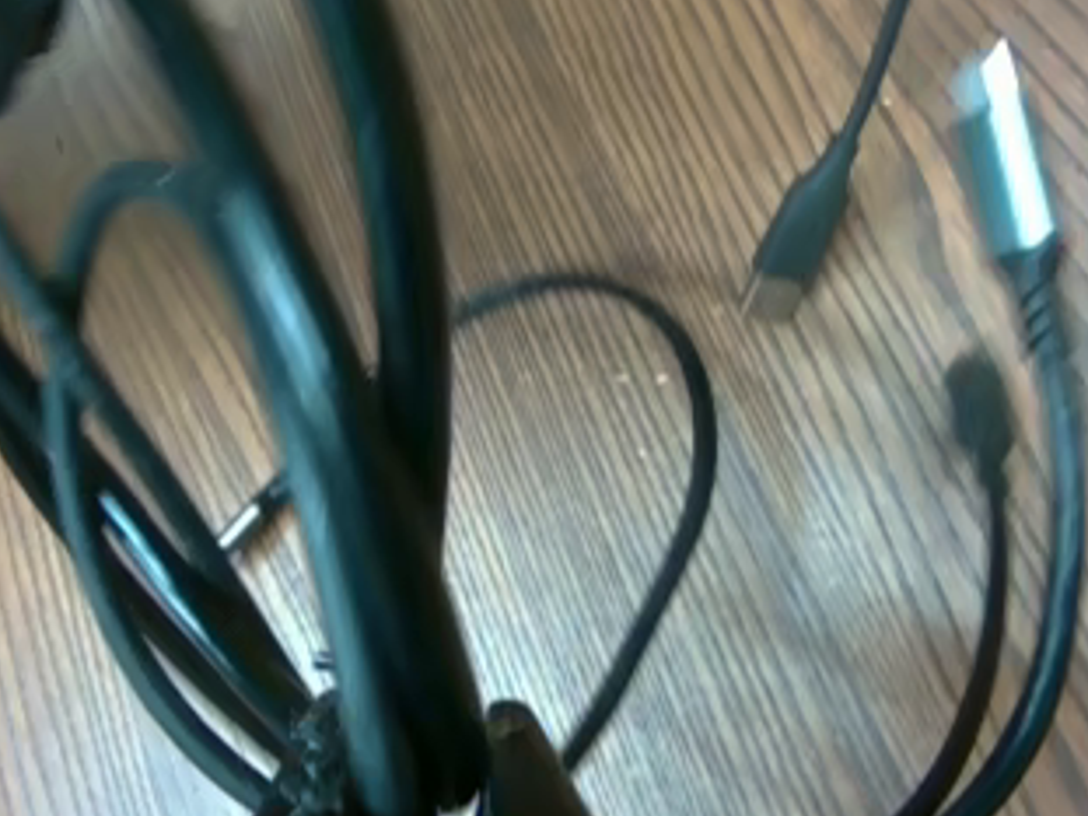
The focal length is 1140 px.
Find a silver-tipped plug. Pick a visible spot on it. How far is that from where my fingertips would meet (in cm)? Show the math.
Where the fingertips would meet: pixel (458, 756), depth ≈ 9.5 cm
Silver-tipped plug: pixel (1009, 187), depth ≈ 26.2 cm
Forward = object depth - fingertip depth = 26.2 - 9.5 = 16.7 cm
Right of the fingertips ≈ 12.7 cm
Down from the fingertips ≈ -7.0 cm
Straight-line distance = √(forward² + right² + down²) = √(16.7² + 12.7² + (-7.0)²) = 22.1 cm
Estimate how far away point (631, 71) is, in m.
0.312
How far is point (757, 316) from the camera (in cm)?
28.5
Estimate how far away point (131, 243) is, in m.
0.390
